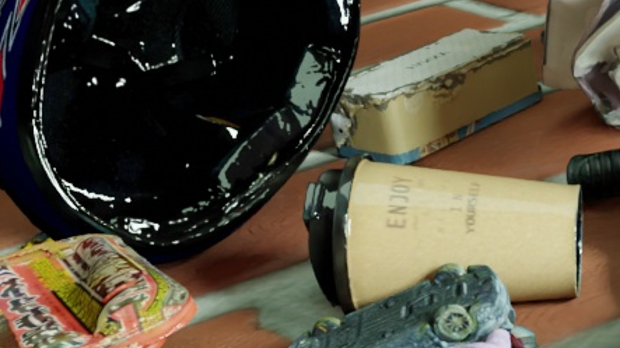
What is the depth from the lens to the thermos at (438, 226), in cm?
69.6
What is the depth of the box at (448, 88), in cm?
101.6
